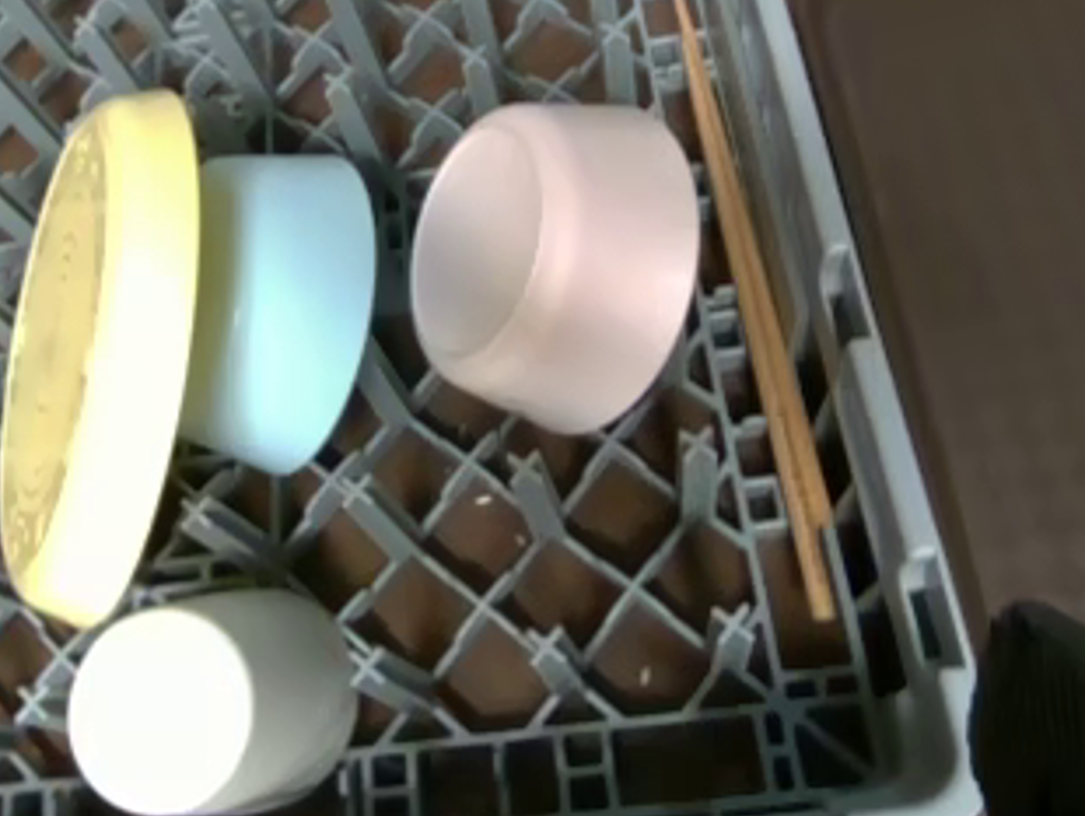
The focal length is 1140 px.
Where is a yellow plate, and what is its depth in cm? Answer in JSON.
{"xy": [106, 299], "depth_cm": 32.0}
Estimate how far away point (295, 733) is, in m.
0.35
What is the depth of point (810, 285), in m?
0.38
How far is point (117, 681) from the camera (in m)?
0.33
